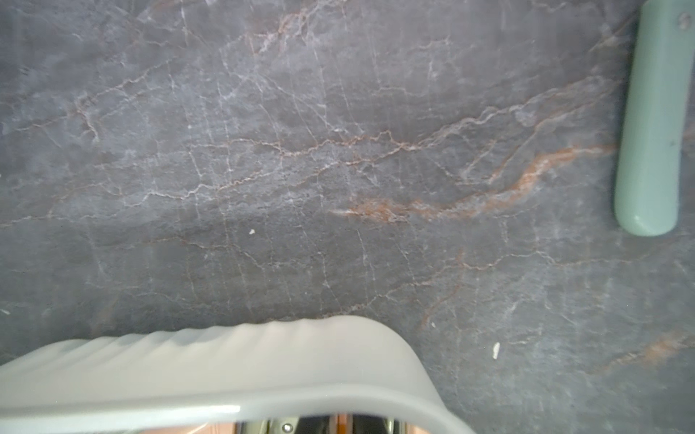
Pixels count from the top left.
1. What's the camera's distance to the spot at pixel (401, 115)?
Close to 11.9 cm.
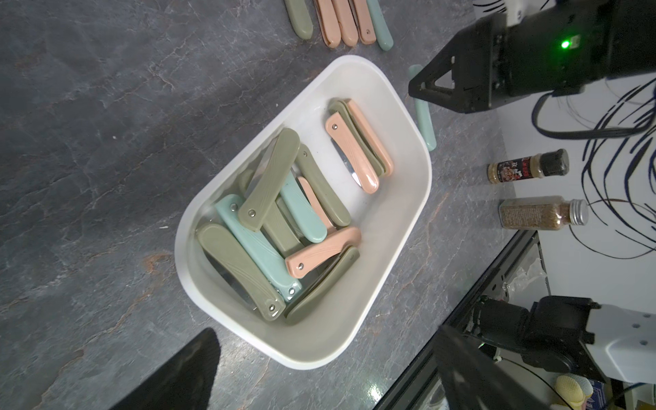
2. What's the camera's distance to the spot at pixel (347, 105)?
Close to 26.1 cm.
